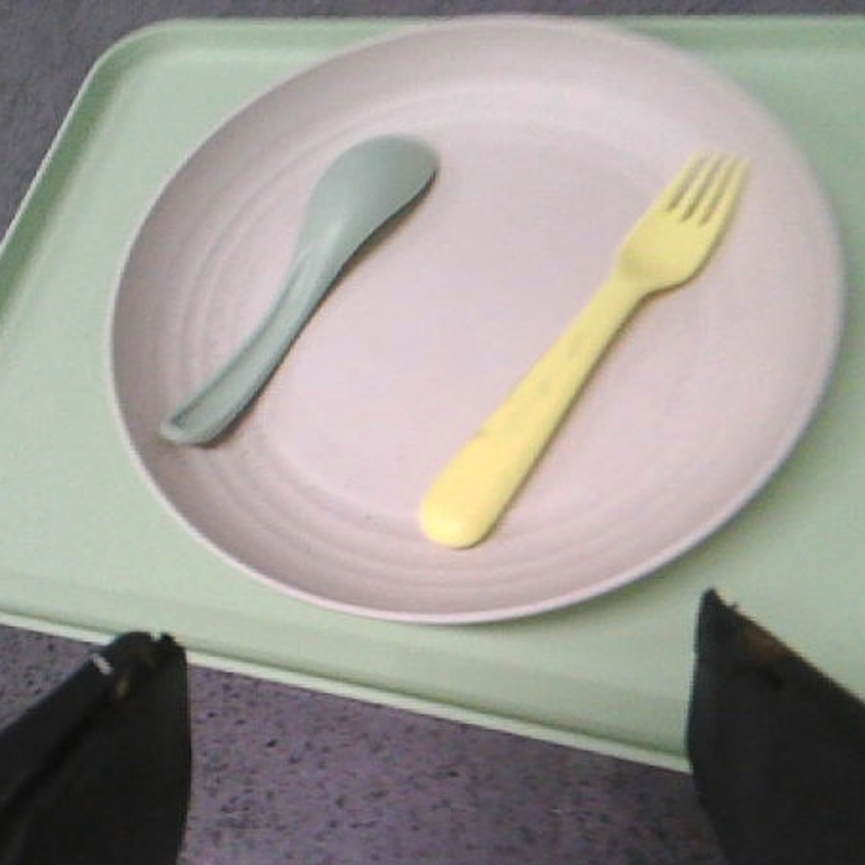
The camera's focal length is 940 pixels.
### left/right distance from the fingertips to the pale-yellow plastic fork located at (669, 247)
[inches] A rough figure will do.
Right: 3 inches.

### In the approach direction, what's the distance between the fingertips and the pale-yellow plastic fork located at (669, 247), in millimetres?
210 millimetres.

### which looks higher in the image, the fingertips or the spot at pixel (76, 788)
The fingertips.

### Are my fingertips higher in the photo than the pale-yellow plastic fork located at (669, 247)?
No.

